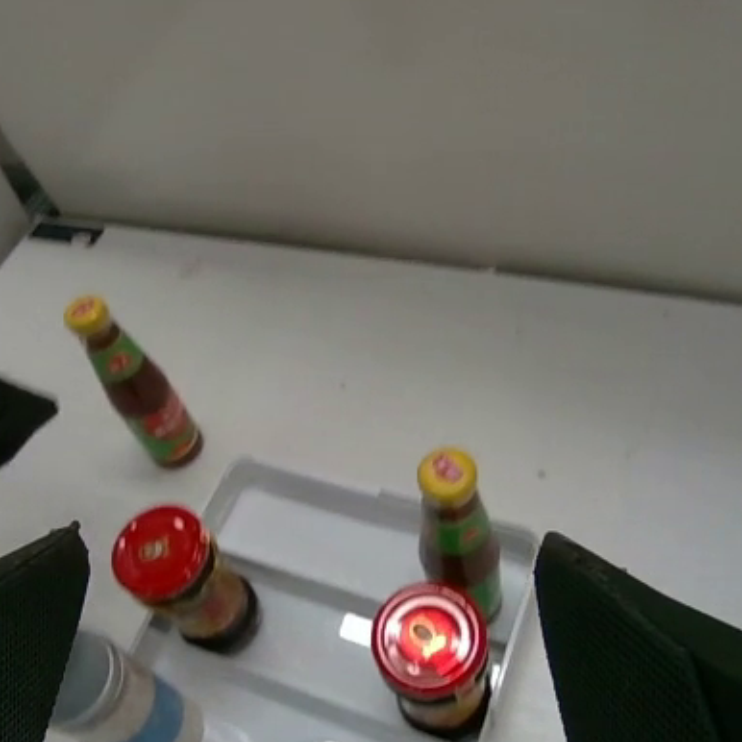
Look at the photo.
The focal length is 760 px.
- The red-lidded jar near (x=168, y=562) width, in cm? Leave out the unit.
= 5.6
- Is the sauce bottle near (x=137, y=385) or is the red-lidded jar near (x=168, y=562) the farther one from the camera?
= sauce bottle
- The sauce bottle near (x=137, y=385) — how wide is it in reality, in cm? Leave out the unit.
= 4.5
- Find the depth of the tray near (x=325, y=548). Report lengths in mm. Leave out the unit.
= 619
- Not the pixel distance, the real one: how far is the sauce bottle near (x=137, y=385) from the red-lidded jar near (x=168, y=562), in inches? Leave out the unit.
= 7.5
